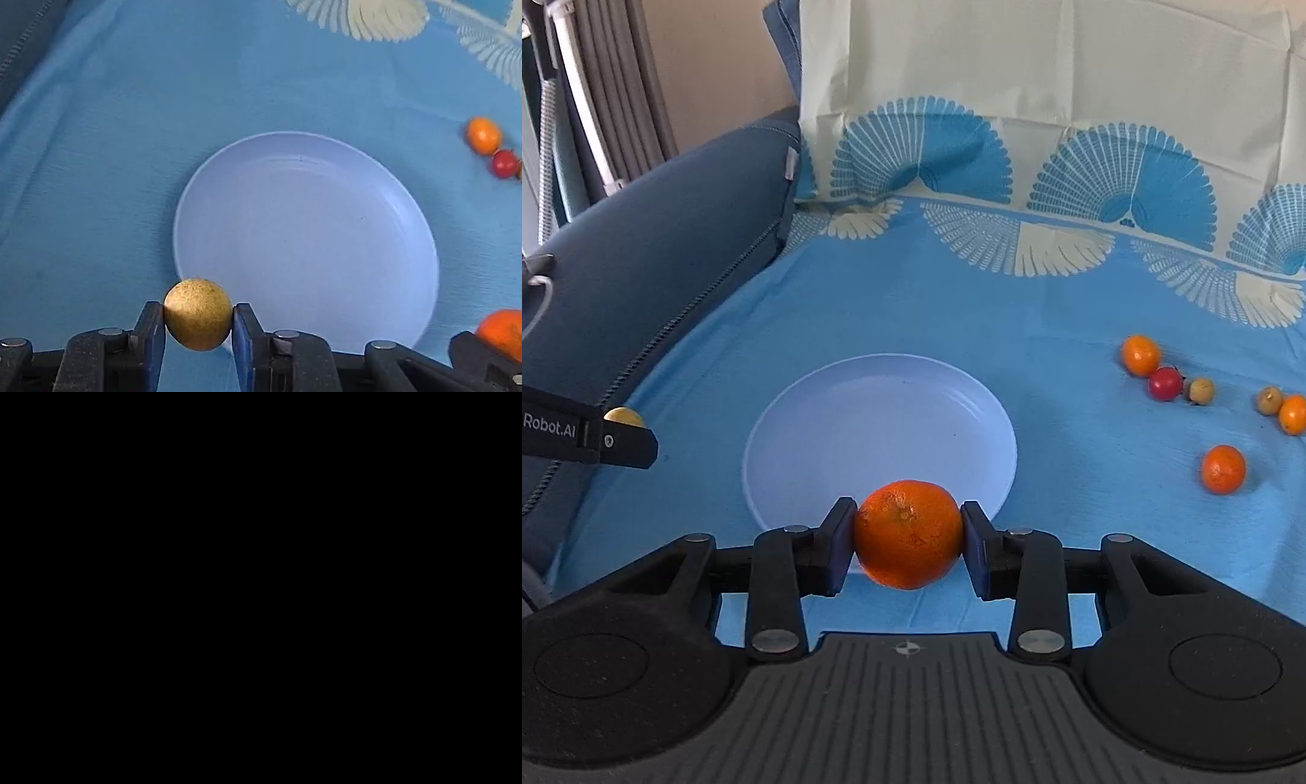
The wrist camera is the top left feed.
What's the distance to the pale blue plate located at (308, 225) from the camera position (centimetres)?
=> 32.4 centimetres
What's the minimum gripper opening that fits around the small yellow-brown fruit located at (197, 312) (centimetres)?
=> 2.1 centimetres
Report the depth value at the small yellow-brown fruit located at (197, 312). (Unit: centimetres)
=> 13.2 centimetres
